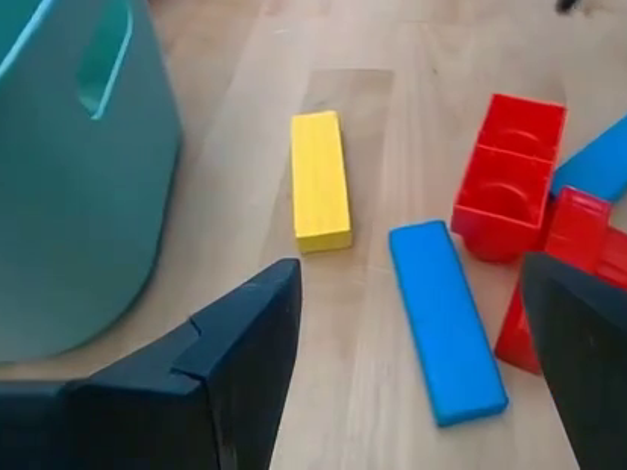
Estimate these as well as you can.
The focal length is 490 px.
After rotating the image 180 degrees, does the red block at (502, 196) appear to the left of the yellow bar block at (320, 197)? yes
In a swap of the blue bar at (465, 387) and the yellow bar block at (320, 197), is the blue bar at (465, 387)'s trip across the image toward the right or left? left
